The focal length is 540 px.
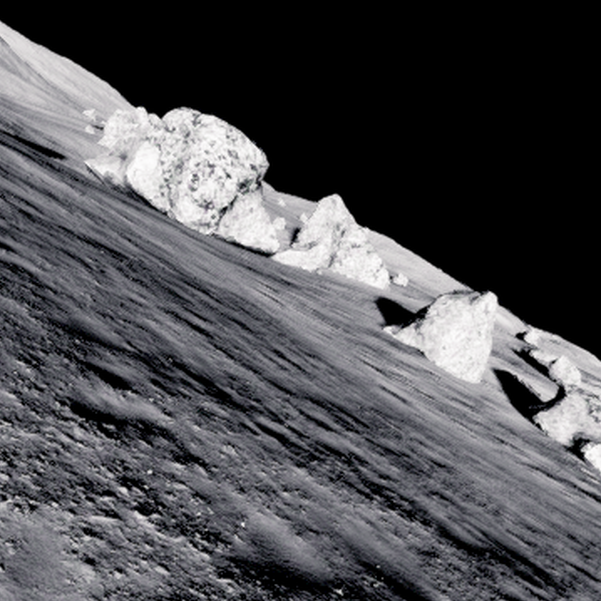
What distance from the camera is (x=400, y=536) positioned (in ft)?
21.2

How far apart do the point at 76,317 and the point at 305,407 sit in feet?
13.6

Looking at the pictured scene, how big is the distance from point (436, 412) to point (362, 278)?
33988 mm

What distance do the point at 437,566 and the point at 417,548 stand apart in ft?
1.01

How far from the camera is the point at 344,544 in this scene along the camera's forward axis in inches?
213

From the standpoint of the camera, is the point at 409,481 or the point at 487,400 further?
the point at 487,400

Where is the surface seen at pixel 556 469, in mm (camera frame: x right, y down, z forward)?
(9302, 6116, 18657)

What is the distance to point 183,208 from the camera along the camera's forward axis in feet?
115

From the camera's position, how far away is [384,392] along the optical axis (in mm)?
15745

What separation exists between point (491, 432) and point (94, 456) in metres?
17.2

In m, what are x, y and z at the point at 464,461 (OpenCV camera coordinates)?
(4.07, 3.96, 12.88)

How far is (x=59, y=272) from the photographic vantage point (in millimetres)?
9146

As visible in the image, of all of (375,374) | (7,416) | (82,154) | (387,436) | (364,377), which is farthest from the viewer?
(82,154)

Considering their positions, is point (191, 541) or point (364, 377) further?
point (364, 377)

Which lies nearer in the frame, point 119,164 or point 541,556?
point 541,556

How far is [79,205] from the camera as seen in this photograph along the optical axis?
58.9ft

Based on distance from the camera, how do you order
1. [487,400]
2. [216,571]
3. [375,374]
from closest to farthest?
[216,571]
[375,374]
[487,400]

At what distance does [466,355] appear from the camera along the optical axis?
88.5 ft

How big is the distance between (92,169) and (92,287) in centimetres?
3309

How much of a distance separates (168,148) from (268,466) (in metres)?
32.9

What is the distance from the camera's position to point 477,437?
1693 cm

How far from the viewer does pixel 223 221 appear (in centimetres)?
3736

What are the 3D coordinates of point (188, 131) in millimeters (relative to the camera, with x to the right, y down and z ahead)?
(-7157, -11028, 35676)
